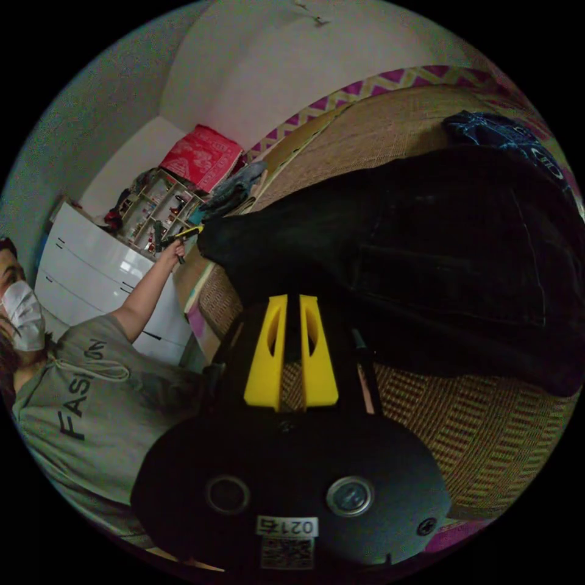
The surface at x=381, y=377 appears at a camera distance of 6.2 in.
Measured in 3D, the distance from the surface at x=394, y=367 to the surface at x=381, y=192 is 10.4 in.
The camera's distance to the surface at x=155, y=203 is greater than its distance to the surface at x=313, y=275 by 70.5 in.
